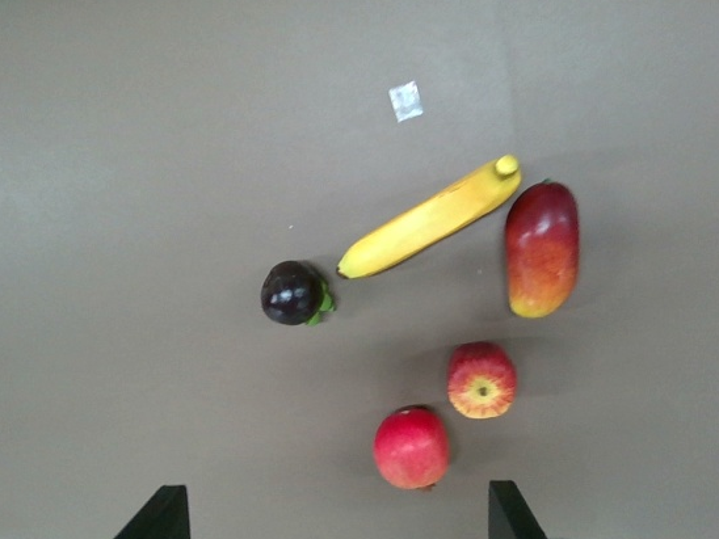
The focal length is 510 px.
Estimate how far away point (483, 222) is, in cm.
48.1
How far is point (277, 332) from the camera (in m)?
0.55
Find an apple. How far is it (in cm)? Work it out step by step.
Position in the image: (482, 379)
Opposite edges: (481, 341), (481, 419)
Span in the image = 419 - 341 = 78 px
True span ≈ 7.3 cm
Distance = focal length * true span / span in the image = 510 * 7.3 / 78 = 47.7 cm
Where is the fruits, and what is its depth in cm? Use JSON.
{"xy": [411, 449], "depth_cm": 48.7}
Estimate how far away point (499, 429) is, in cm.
53.8
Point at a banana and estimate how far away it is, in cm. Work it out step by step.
Position in the image: (429, 219)
Opposite edges: (420, 203), (442, 241)
Span in the image = sqrt((442 - 420)^2 + (241 - 203)^2) = 44 px
True span ≈ 3.9 cm
Distance = focal length * true span / span in the image = 510 * 3.9 / 44 = 45.2 cm
